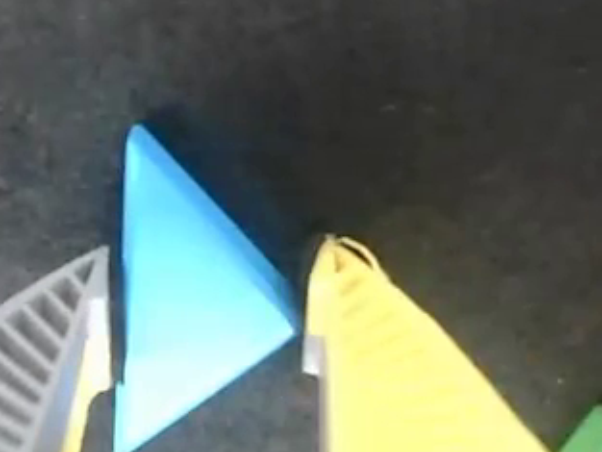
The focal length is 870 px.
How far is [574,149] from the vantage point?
0.107 metres

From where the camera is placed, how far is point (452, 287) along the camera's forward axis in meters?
0.115

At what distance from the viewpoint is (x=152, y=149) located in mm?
101

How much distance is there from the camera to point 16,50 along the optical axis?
9.4cm

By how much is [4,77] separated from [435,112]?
0.050m

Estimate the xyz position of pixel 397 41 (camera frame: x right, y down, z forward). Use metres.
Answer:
(0.011, -0.021, 0.099)

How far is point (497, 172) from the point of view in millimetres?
107

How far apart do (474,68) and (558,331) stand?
0.038 m

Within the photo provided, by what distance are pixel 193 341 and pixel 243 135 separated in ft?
0.089

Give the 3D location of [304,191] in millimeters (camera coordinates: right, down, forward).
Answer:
(0, -4, 107)

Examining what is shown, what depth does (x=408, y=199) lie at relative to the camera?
109 millimetres

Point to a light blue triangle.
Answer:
[185,295]

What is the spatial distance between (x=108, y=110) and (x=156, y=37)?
1.1 cm

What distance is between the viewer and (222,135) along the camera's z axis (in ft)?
0.336

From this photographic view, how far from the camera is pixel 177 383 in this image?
113 mm

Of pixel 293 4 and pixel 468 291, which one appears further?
pixel 468 291
